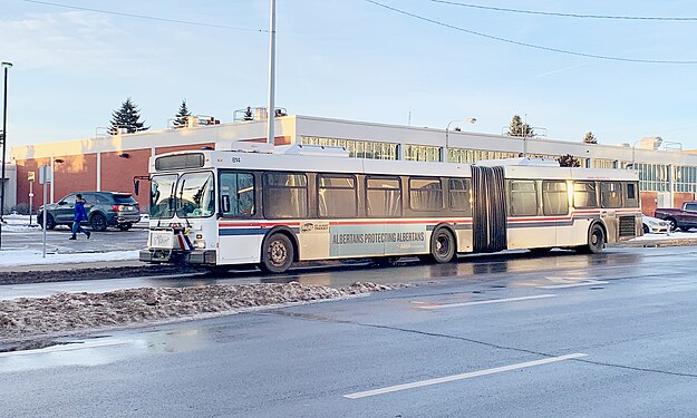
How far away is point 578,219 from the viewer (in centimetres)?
2794

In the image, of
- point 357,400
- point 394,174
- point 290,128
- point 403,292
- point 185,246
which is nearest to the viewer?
point 357,400

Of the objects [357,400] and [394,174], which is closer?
[357,400]

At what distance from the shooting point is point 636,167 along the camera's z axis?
78500 mm

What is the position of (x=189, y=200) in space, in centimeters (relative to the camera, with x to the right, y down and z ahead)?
(-379, -21, 1939)

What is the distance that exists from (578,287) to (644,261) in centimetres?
836

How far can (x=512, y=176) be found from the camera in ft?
86.4

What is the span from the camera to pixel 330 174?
21.4 meters

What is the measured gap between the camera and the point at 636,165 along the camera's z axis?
78.9 metres

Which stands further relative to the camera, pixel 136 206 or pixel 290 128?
pixel 290 128

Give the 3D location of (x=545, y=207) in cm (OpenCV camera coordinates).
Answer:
(655, -4, 2706)

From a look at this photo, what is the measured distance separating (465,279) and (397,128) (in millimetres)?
41204

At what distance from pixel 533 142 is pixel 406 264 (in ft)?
158

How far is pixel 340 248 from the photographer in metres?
21.3

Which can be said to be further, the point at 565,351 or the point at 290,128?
the point at 290,128

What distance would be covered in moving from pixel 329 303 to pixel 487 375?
19.8 ft

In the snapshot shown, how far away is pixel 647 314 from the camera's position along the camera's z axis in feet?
39.5

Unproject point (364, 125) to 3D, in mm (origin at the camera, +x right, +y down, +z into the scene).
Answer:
(1085, -5813, 56656)

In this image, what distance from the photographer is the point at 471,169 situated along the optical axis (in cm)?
2519

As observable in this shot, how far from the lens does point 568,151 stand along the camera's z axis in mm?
71625

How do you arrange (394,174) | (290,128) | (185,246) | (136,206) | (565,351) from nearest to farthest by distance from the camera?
1. (565,351)
2. (185,246)
3. (394,174)
4. (136,206)
5. (290,128)

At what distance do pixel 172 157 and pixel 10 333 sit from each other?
10.1 m

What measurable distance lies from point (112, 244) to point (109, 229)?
11634 mm
